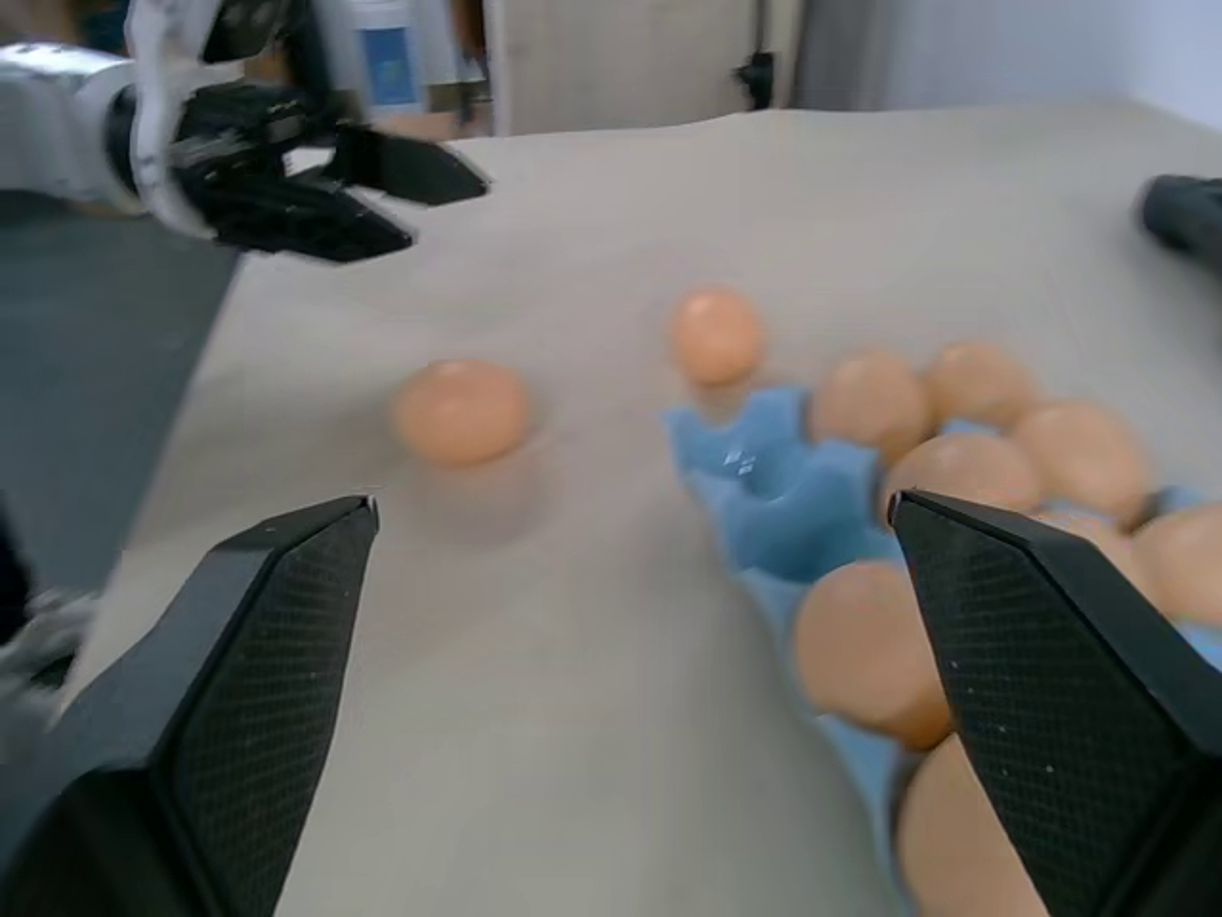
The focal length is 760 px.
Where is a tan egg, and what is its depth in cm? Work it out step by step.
Pixel: (863, 658)
Endpoints: (836, 569), (885, 732)
Apparent span = √((885 − 836)² + (732 − 569)²) = 170 px
Physical span ≈ 4.0 cm
Distance from the camera = focal length × physical span ÷ apparent span = 760 × 4.0 ÷ 170 = 17.9 cm
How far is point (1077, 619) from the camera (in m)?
0.067
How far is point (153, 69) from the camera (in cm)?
26.8
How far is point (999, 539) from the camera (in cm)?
7.9
